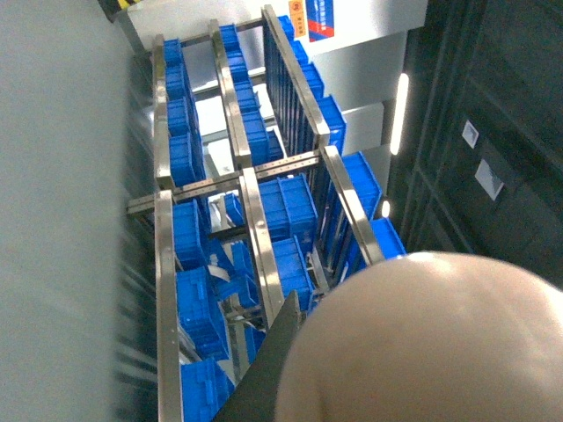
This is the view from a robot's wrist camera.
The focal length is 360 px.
Find the distance between the surface at 348,356 and the camera. Report lengths in centimeters. 7.0
For this image, determine the depth of the surface at 313,152. Report lengths in centimeters. 240.8
Do you think the surface at 388,264 or the surface at 427,395 is closer to the camera? surface at 427,395
what is distance of the surface at 296,373 to the camera
Report lengths in centimeters. 7.7
